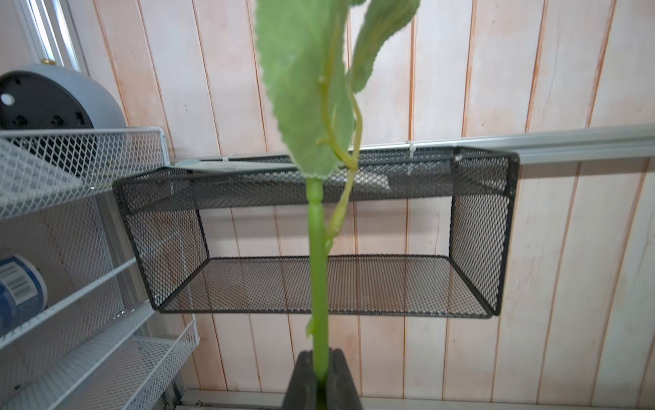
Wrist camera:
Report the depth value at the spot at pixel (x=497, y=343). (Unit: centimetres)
39 centimeters
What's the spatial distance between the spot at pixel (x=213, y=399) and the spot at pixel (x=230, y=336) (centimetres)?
11 centimeters
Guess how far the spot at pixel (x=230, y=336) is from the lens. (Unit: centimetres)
44 centimeters
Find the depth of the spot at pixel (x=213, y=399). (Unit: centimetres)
44 centimeters
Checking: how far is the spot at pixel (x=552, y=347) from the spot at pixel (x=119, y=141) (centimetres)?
62 centimeters
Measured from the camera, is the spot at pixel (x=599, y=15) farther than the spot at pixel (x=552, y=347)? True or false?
False
